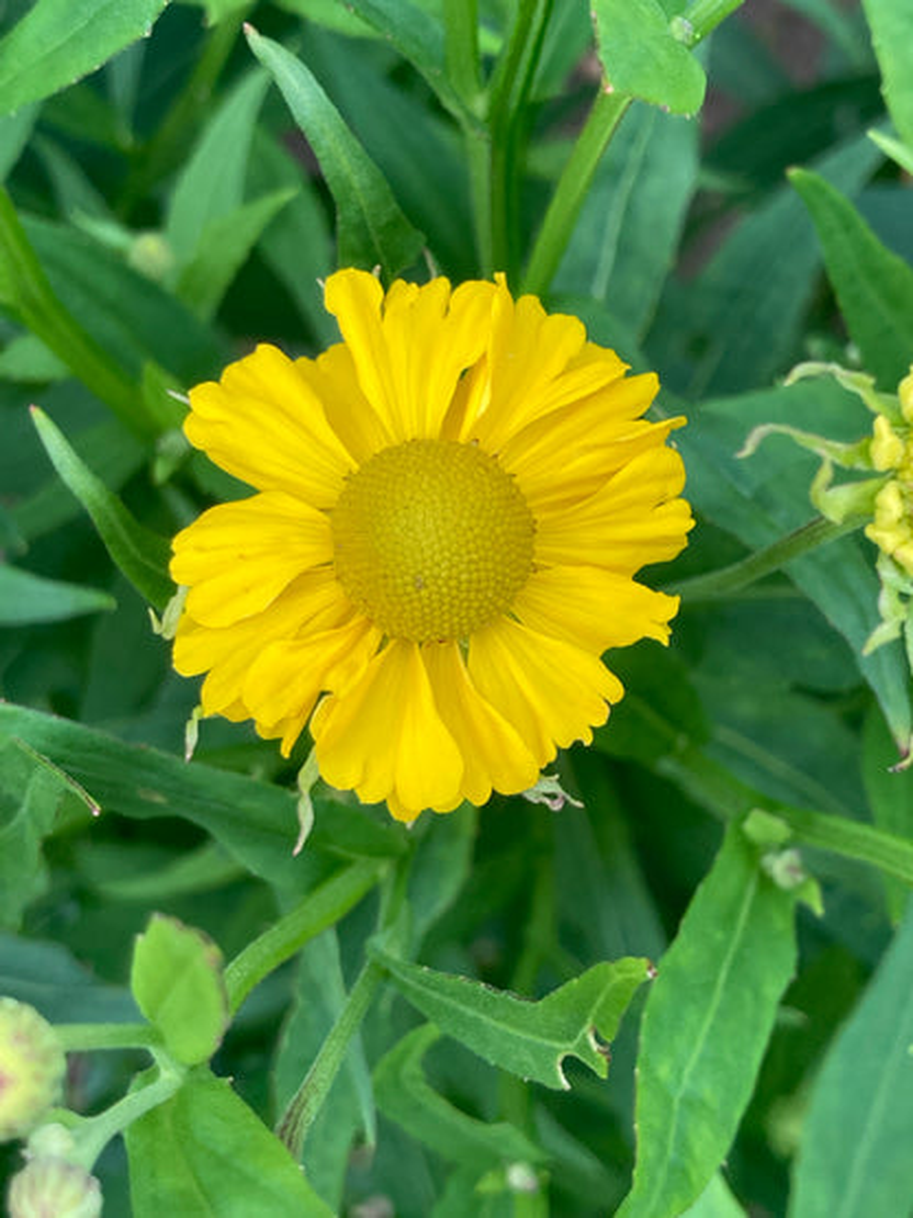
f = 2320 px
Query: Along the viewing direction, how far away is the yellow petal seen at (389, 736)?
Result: Approximately 0.250 m.
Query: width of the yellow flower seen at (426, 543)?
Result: About 0.055 m.
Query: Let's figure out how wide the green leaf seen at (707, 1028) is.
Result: Around 0.014 m across.
